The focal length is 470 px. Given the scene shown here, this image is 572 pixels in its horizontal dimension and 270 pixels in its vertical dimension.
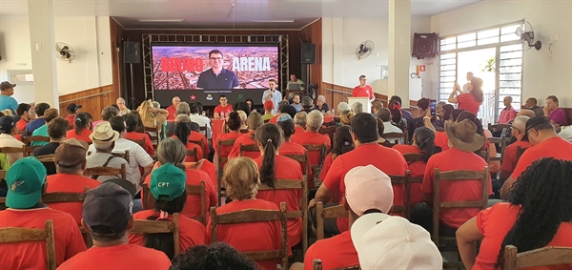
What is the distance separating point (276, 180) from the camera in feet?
10.3

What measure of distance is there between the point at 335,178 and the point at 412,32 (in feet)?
39.5

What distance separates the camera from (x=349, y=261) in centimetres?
190

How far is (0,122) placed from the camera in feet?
16.7

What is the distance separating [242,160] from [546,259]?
1.56 m

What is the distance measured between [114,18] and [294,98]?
21.9 ft

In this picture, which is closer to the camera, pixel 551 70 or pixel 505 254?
pixel 505 254

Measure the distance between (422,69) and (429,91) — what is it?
0.70 metres

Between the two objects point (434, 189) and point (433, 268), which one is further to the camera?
point (434, 189)

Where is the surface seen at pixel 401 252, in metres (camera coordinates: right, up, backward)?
(0.31, -0.31, -1.25)

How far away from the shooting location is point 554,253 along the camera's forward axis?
1.77 m

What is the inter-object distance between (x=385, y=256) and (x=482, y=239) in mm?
1127

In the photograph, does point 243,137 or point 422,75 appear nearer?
point 243,137

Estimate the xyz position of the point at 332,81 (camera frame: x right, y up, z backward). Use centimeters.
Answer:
(141, 162, -1440)

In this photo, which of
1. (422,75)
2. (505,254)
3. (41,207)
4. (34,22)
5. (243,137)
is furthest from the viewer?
(422,75)

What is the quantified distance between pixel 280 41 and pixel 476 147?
42.7 ft

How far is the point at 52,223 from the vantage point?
2135 mm

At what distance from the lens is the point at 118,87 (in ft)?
46.4

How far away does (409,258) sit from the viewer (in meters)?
1.25

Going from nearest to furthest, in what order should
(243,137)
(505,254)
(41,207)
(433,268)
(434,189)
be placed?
1. (433,268)
2. (505,254)
3. (41,207)
4. (434,189)
5. (243,137)

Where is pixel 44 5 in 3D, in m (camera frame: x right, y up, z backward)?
(-4.62, 2.48, -9.05)

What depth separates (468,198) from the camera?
3.35 metres

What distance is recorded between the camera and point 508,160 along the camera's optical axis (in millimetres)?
4355
